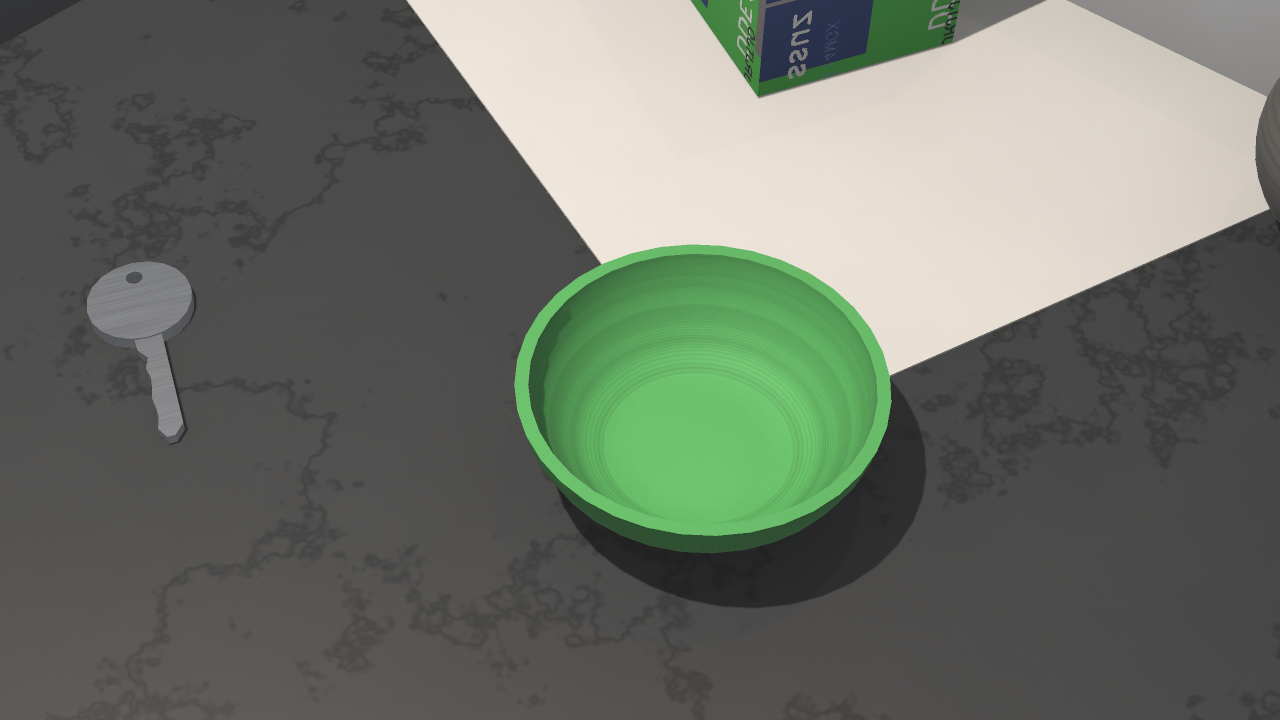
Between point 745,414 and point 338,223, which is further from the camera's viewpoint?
point 338,223

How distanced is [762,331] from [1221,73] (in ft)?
0.561

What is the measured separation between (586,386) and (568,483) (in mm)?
45

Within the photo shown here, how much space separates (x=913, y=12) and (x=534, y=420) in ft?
0.593

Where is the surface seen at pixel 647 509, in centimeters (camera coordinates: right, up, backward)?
(0.2, -3.3, -41.4)

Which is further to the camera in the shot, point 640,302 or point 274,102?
point 274,102

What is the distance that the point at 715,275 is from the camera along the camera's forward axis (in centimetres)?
43.6

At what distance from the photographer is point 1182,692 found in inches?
15.46

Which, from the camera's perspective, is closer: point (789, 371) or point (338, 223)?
point (789, 371)

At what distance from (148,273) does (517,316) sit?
9.1 cm

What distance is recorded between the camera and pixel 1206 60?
0.519 meters

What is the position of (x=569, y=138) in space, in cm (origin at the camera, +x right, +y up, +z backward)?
(-1.9, 5.9, -49.7)

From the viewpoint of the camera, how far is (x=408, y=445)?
1.413 feet

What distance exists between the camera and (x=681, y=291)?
438mm

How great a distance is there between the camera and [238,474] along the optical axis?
16.71 inches

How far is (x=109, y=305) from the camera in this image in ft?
1.482

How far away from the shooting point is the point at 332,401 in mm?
439
